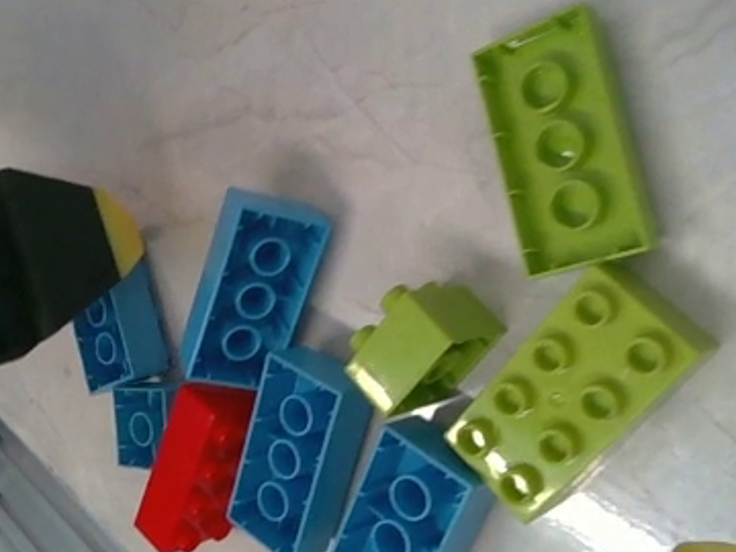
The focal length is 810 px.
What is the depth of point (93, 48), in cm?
35.4
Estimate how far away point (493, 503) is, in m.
0.234
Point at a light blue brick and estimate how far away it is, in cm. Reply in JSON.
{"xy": [313, 416], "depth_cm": 25.0}
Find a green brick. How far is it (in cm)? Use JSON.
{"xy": [569, 160], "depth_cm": 20.7}
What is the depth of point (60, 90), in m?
0.373
